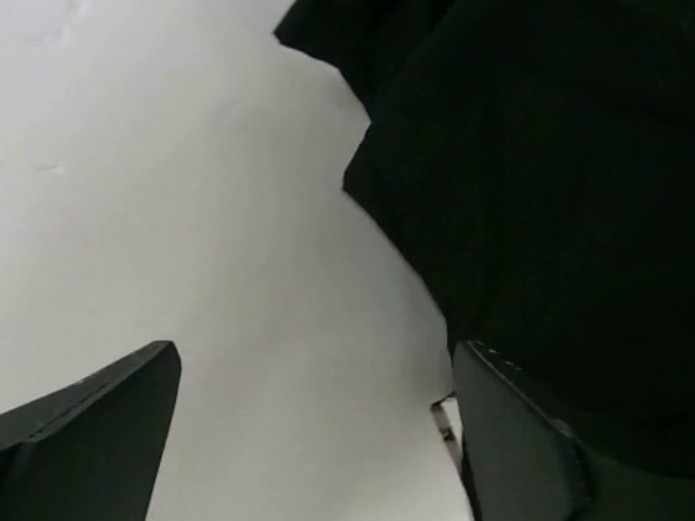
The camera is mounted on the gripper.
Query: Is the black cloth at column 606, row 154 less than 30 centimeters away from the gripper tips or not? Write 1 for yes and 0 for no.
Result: 1
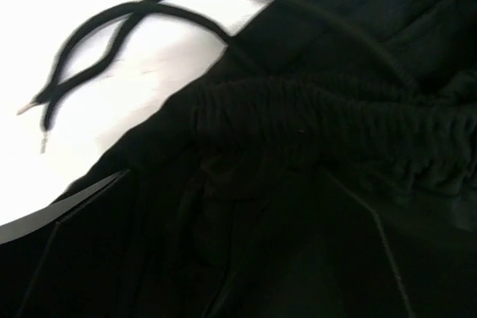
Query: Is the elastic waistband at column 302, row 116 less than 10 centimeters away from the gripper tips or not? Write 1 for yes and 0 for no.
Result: 1
